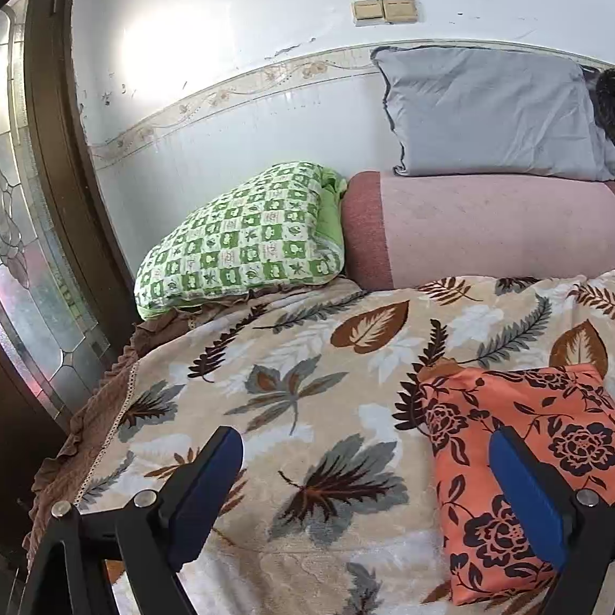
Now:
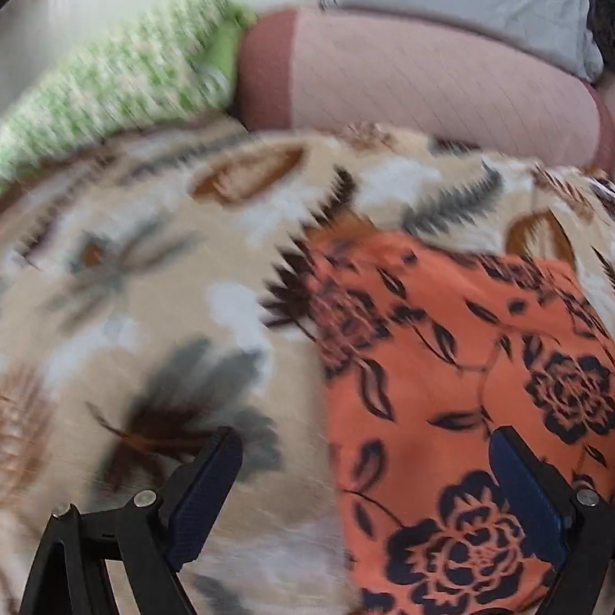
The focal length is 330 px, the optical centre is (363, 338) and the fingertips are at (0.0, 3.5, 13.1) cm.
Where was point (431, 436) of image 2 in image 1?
[489, 472]
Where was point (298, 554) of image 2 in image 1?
[414, 547]
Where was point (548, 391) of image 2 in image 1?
[564, 448]
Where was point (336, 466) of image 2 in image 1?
[439, 493]
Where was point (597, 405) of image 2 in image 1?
[600, 452]
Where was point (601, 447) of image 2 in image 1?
[602, 476]
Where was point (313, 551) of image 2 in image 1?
[424, 546]
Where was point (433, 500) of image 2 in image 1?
[490, 503]
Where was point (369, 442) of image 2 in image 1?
[456, 477]
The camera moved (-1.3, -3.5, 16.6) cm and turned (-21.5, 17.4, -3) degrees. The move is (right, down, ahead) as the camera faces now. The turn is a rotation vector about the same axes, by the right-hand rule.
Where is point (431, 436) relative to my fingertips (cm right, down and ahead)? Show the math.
In image 1: (489, 472)
Lens distortion: too large to triangulate
Depth by eye ~ 15.7 cm
Right of the camera ~ 3.4 cm
Down from the camera ~ 4.9 cm
Offset = (right, down, depth) - fingertips = (3.4, 4.9, 15.7) - (0.0, 3.5, 13.1) = (3.4, 1.4, 2.6) cm
Is that point where the fingertips would close? no
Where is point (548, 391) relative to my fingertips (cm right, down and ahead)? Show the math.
In image 1: (564, 448)
Lens distortion: too large to triangulate
Depth by eye ~ 18.7 cm
Right of the camera ~ 11.9 cm
Down from the camera ~ 3.4 cm
Offset = (right, down, depth) - fingertips = (11.9, 3.4, 18.7) - (0.0, 3.5, 13.1) = (11.9, -0.1, 5.6) cm
Is that point where the fingertips would close? no
